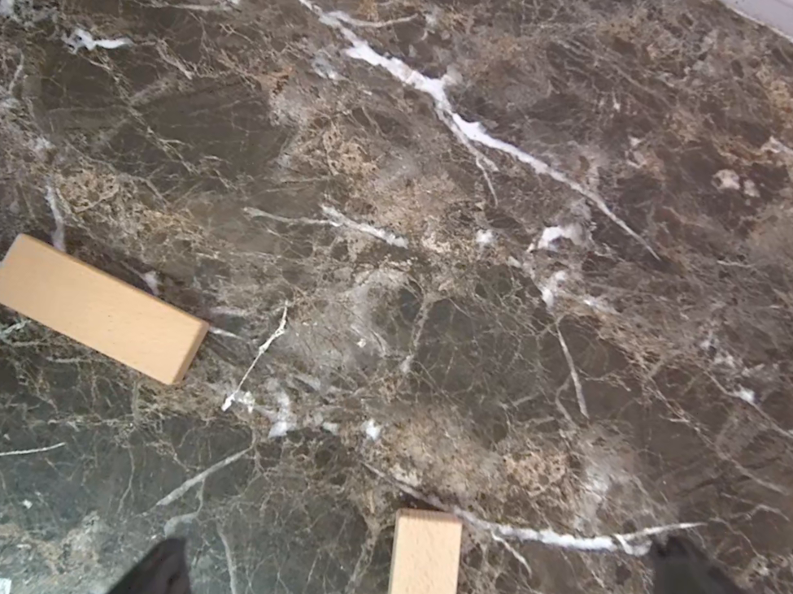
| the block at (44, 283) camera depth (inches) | 9.5 |
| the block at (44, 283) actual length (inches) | 3.6 |
